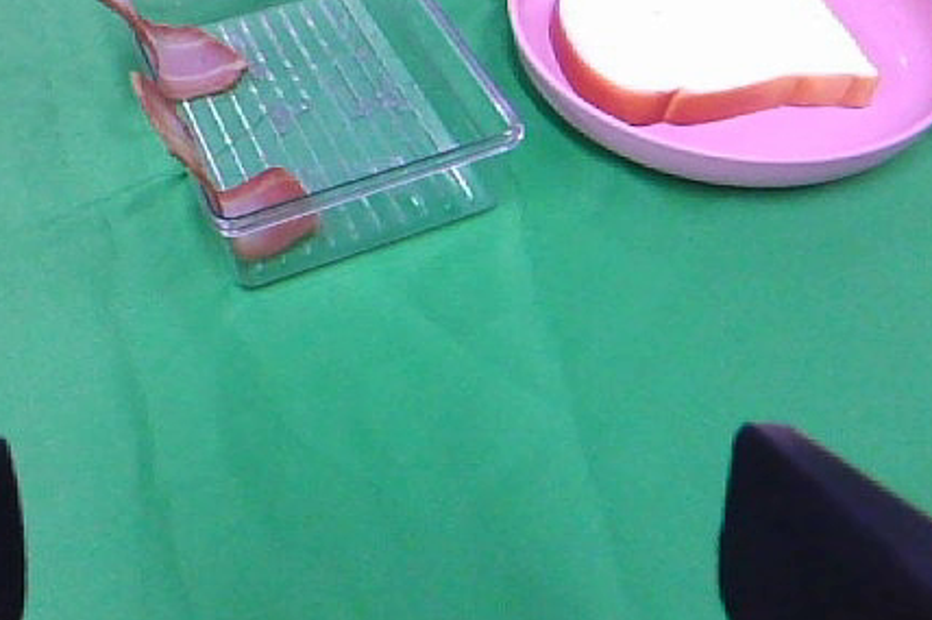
[request] After a horizontal flip of this photo, the bacon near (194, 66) would be on which side of the gripper: right or left?
[reply] right
[request] If the arm jogs its gripper a bit to the left in the camera image, does that move it toward or away from the bacon?
[reply] toward
